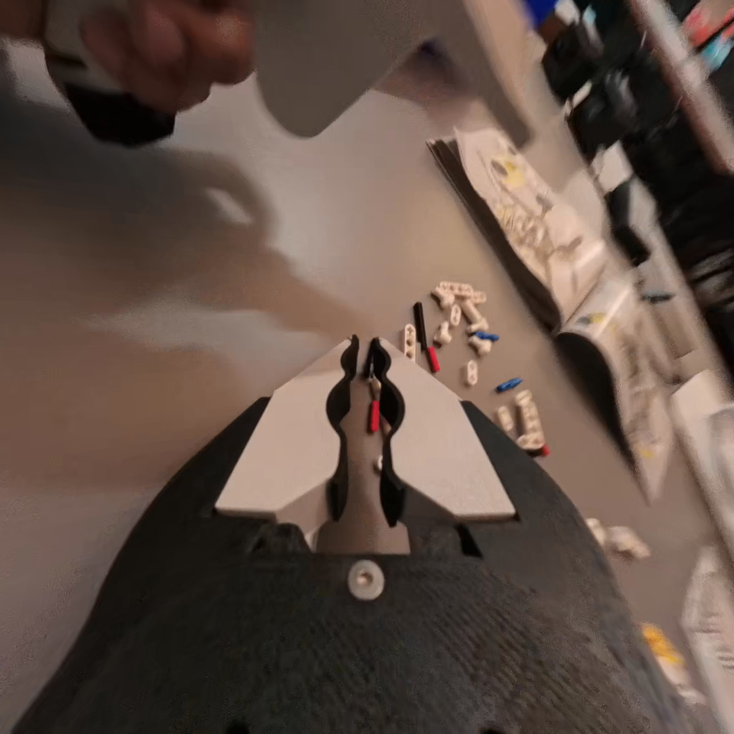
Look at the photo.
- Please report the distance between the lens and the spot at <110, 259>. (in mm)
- 123 millimeters.
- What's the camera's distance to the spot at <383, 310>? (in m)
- 0.183 meters.
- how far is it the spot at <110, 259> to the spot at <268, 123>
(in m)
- 0.124 meters.
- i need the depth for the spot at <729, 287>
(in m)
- 3.149 meters.
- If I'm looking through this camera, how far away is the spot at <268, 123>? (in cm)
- 18.1 centimeters.
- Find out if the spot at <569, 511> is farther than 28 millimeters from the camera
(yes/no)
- Yes.
